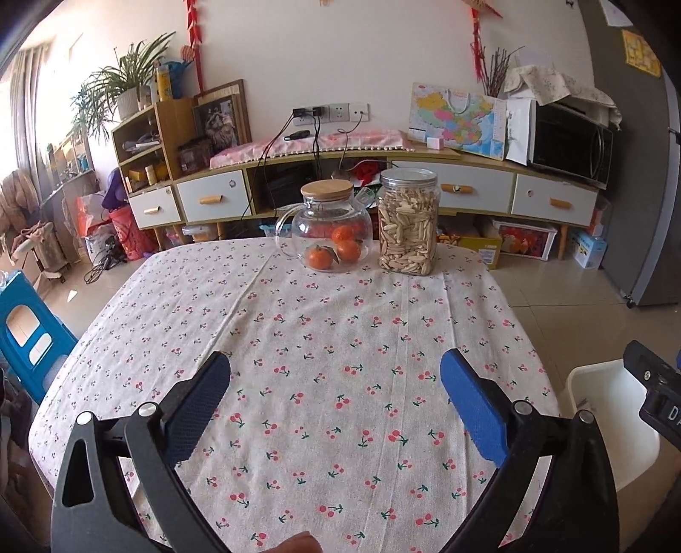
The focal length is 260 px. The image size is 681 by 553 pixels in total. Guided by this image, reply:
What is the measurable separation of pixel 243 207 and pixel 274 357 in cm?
86.4

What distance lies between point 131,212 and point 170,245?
0.330 m

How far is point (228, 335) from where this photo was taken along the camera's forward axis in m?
0.319

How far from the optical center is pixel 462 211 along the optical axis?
0.875m

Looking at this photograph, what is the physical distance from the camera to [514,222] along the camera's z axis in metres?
0.889

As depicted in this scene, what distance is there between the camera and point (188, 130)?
3.232 feet

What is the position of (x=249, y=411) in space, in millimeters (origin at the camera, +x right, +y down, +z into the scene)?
(-89, 134, 236)

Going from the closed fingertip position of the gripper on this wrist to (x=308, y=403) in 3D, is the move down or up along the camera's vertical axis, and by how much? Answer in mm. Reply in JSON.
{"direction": "down", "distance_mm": 87}

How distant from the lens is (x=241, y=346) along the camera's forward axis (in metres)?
0.310

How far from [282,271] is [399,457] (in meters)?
0.333

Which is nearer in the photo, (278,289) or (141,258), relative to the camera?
(278,289)

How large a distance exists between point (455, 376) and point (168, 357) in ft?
1.117

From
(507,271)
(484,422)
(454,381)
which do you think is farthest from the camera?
(507,271)

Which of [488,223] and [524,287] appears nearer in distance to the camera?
[524,287]

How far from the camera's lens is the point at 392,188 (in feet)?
1.112

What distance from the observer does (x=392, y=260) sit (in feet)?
1.317

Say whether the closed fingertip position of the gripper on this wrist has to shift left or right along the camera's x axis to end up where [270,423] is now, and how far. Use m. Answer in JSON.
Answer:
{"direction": "left", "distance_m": 0.063}

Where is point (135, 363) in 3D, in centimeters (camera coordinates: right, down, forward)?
(-28.8, 11.8, 28.1)

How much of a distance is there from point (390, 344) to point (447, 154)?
776 millimetres

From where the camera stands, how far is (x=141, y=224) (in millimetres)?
1123

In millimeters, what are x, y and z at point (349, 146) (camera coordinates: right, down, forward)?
(48, -476, 840)

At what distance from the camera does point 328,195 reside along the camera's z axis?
37.3cm

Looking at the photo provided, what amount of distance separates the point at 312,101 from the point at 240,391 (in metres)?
1.153

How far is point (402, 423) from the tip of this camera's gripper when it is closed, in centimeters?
14.3

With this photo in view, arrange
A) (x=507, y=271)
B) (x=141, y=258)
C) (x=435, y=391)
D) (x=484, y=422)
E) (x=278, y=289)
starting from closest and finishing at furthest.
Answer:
(x=484, y=422) → (x=435, y=391) → (x=278, y=289) → (x=507, y=271) → (x=141, y=258)

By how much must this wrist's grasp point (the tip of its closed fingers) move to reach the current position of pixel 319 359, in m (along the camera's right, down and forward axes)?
(-0.018, 0.053, 0.157)

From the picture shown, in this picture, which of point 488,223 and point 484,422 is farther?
point 488,223
